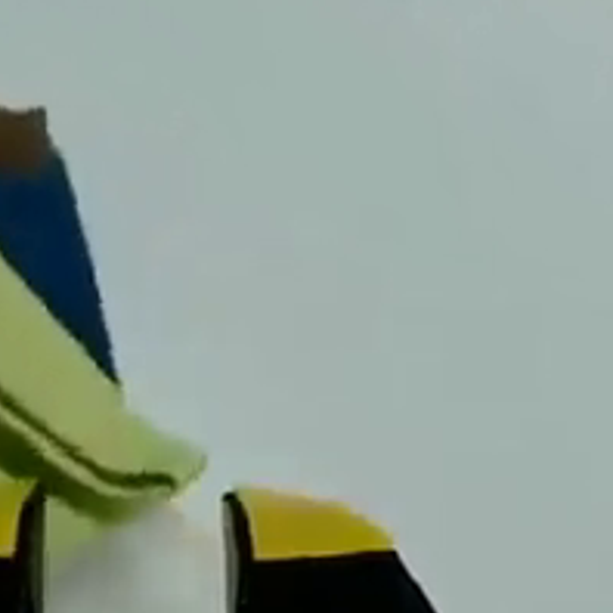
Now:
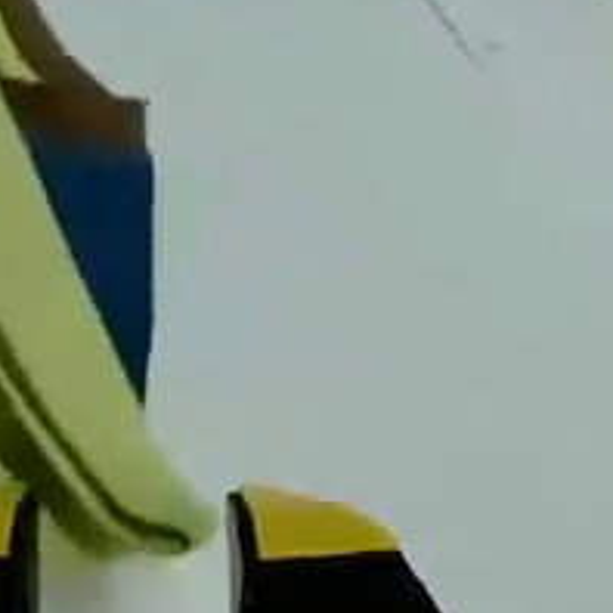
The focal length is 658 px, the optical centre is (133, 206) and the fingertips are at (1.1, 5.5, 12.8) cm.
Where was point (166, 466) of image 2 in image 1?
[146, 427]
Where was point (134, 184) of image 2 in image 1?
[51, 185]
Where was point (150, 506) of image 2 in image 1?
[136, 462]
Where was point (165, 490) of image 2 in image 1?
[149, 446]
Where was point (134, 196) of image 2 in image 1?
[54, 196]
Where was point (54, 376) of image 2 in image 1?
[20, 373]
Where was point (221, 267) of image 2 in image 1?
[155, 238]
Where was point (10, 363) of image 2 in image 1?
out of view
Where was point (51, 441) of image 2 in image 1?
[33, 432]
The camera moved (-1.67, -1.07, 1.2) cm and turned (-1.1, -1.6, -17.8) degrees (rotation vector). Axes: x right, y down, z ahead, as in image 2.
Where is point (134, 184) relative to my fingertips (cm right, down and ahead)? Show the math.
Same point in image 1: (51, 185)
Lens distortion: small
Without the rotation = (51, 185) rotated by (1.1, 1.6, 17.8) degrees = (81, 151)
Shift in x = 81 - 134 = -53 px
Pixels from centre = 81 - 133 = -52 px
Depth = (focal length × move right - pixels from centre × move ahead) / shift = (658 × (-1.67) - (-52) × 1.2) / (-53) = (-1098.86 - (-62.4)) / (-53) = -1036.46 / (-53) = 19.6 cm
Right of the camera = (x - centre x) × depth / focal length = (134 - 133) × 19.6 / 658 = 0.0 cm
Down from the camera = (y - centre y) × depth / focal length = (184 - 206) × 19.6 / 658 = -0.7 cm
From the fingertips = (right, down, depth) - fingertips = (0.0, -0.7, 19.6) - (1.1, 5.5, 12.8) = (-1.1, -6.2, 6.8) cm
Would closing now pinch that exact spot? no
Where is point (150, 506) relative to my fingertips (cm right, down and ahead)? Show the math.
Same point in image 1: (136, 462)
Lens distortion: large, but it has little effect on this depth
Without the rotation = (136, 462) rotated by (1.1, 1.6, 17.8) degrees = (78, 439)
Shift in x = 78 - 150 = -72 px
Pixels from centre = 78 - 133 = -55 px
Depth = (focal length × move right - pixels from centre × move ahead) / shift = (658 × (-1.67) - (-55) × 1.2) / (-72) = (-1098.86 - (-66)) / (-72) = -1032.86 / (-72) = 14.3 cm
Right of the camera ≈ 0.4 cm
Down from the camera ≈ 7.1 cm
From the fingertips = (right, down, depth) - fingertips = (0.4, 7.1, 14.3) - (1.1, 5.5, 12.8) = (-0.7, 1.6, 1.5) cm
Would closing now pinch that exact spot? no
